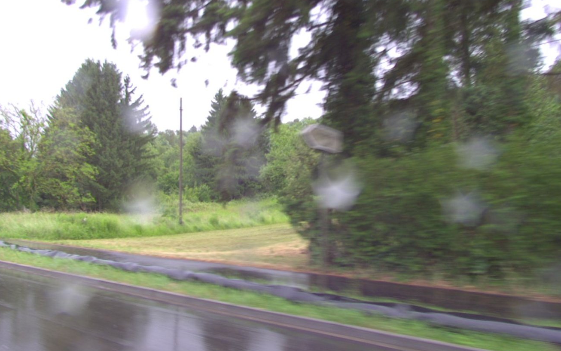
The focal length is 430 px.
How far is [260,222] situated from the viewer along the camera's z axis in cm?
4565

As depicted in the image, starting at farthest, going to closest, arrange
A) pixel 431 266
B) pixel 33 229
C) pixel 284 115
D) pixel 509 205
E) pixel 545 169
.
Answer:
pixel 33 229 → pixel 284 115 → pixel 431 266 → pixel 509 205 → pixel 545 169

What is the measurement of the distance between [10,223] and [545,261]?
27.9 m

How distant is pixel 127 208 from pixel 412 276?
53.0 meters

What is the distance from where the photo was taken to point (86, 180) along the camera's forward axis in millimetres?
51205

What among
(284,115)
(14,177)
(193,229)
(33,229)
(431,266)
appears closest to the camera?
(431,266)

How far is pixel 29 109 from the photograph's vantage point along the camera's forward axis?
42.5 meters

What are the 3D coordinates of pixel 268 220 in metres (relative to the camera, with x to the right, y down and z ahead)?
(-1.36, 4.84, 46.49)

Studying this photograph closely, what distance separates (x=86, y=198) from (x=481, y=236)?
51417 millimetres

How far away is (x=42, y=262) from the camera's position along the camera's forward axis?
11.6 meters

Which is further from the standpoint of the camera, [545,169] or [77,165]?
[77,165]

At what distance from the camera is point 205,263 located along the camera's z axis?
39.1 feet

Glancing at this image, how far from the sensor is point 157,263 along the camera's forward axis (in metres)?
11.7

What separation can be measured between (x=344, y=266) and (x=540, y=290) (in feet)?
12.5

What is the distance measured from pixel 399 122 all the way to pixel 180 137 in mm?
24054

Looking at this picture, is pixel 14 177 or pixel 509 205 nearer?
pixel 509 205

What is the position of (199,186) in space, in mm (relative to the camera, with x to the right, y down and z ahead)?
(-15107, 2028, 78768)

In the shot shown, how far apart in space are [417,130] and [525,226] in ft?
18.9

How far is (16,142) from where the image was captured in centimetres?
3994

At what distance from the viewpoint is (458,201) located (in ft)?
27.7

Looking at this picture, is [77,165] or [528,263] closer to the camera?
[528,263]

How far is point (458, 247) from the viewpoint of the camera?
8.73 metres

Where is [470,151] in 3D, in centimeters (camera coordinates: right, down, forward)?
(356, -42, 839)
